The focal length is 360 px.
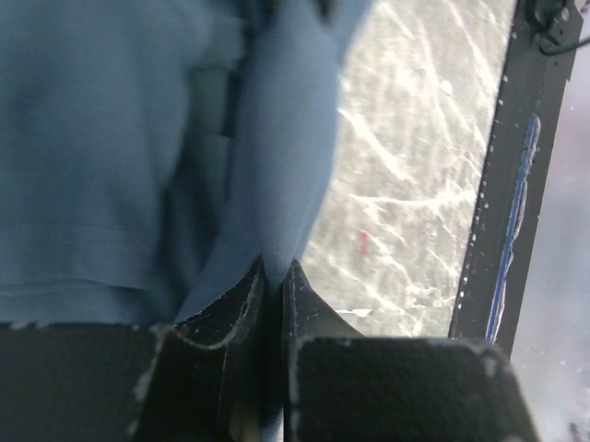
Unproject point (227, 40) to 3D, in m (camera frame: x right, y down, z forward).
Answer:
(-0.030, -0.081, 0.160)

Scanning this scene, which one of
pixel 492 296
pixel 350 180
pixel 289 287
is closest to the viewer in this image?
pixel 289 287

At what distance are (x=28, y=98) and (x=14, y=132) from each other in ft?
0.041

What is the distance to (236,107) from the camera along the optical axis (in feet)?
0.554

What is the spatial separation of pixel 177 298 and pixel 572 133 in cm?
45.9

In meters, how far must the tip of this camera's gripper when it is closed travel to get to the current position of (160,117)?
0.079

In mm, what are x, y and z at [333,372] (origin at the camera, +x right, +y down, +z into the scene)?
(3, 13, 31)

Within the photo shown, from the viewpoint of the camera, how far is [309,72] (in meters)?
0.141

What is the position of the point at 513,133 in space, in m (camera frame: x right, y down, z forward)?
(0.205, -0.084, 0.332)

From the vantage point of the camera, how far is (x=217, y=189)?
0.169m

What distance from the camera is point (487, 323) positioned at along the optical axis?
0.355 meters

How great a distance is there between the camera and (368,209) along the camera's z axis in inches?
9.49

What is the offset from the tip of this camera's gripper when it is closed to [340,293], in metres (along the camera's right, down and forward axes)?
(0.037, 0.028, 0.088)

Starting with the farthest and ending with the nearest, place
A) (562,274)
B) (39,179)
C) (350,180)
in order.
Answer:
1. (562,274)
2. (350,180)
3. (39,179)

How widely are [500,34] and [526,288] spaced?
0.856 ft

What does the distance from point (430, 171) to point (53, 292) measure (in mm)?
248

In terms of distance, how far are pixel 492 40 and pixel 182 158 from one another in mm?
283

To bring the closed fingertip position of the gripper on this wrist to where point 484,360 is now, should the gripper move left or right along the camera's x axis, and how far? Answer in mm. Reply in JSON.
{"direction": "right", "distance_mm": 23}

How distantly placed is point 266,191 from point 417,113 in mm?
164

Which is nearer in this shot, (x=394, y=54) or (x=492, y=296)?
(x=394, y=54)

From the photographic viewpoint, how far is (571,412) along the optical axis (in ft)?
1.802

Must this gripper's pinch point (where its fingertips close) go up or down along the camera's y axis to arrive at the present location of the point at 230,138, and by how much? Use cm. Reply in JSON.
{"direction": "up", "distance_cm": 5.8}

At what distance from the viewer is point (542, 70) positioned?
1.126 ft

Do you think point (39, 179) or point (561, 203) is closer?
point (39, 179)

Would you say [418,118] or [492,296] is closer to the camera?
[418,118]

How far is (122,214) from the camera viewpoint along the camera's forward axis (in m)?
0.147

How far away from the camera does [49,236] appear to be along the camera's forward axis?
136 millimetres
